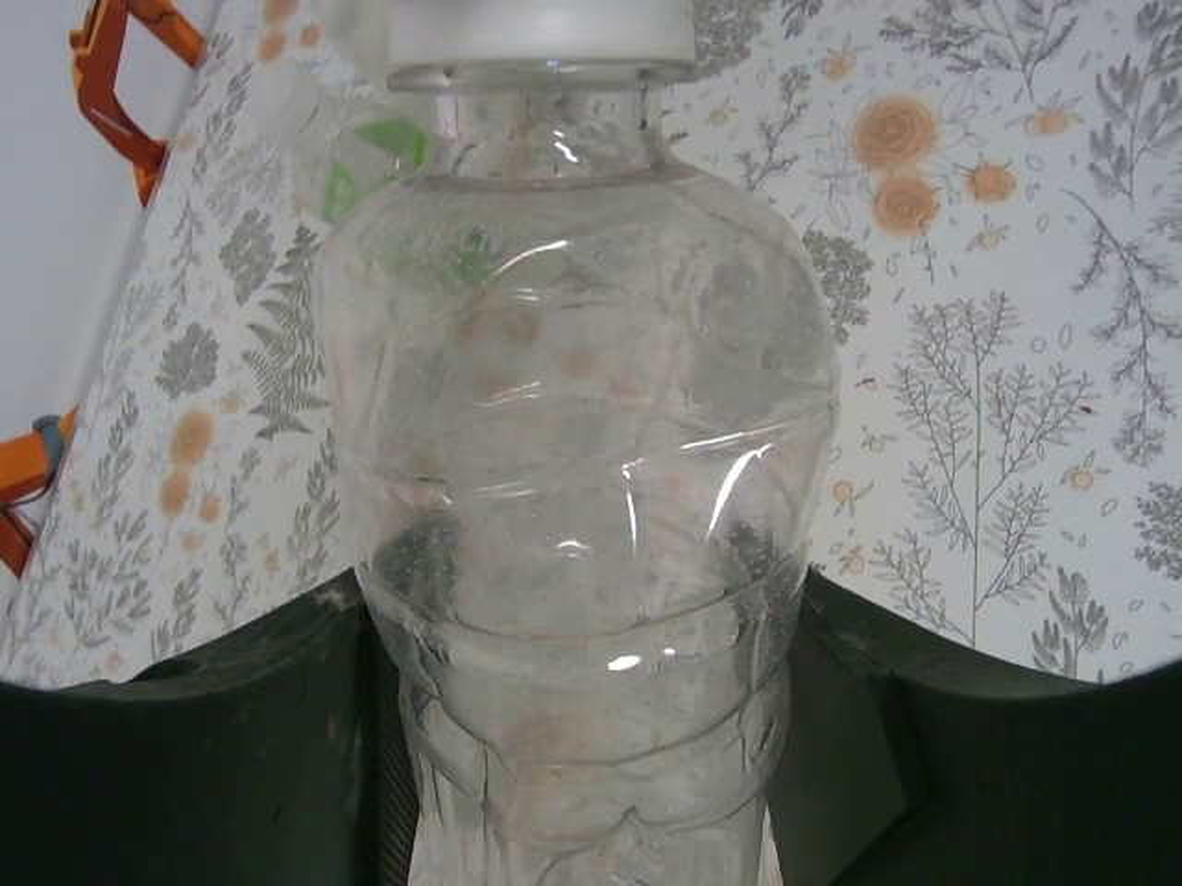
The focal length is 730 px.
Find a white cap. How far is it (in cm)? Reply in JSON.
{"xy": [285, 93], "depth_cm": 54.4}
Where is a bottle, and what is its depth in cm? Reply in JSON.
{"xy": [325, 155], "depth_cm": 44.9}
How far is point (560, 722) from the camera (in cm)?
6.7
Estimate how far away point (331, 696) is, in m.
0.087
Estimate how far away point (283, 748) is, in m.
0.074
